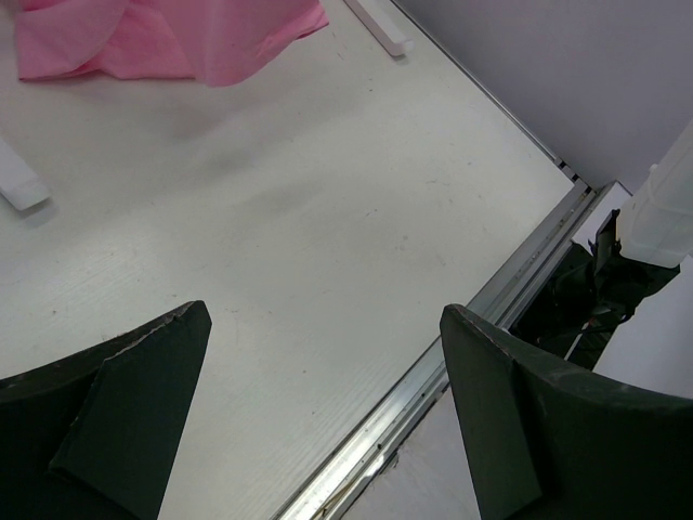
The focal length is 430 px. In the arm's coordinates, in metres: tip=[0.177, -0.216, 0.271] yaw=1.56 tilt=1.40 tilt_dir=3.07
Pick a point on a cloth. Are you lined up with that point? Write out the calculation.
Cloth: pixel (218, 42)
Where the gripper would land if lowered vertically: (227, 420)
Error right in the picture ≈ -0.064 m
Error up in the picture ≈ 0.270 m
Picture right, in the arm's axes = (cos(yaw), sin(yaw)) = (cos(1.56), sin(1.56)) = (0.011, 1.000)
Picture up, in the arm's axes = (-sin(yaw), cos(yaw)) = (-1.000, 0.011)
Move = error right × picture right + error up × picture up = -0.064 × (0.011, 1.000) + 0.270 × (-1.000, 0.011) = (-0.271, -0.061) m
Target = tip + move = (0.177, -0.216) + (-0.271, -0.061) = (-0.094, -0.277) m
Length of the move = √((-0.271)² + (-0.061)²) = 0.278 m
Lined up (within 0.02 m)? 0.278 ≥ 0.02, so no
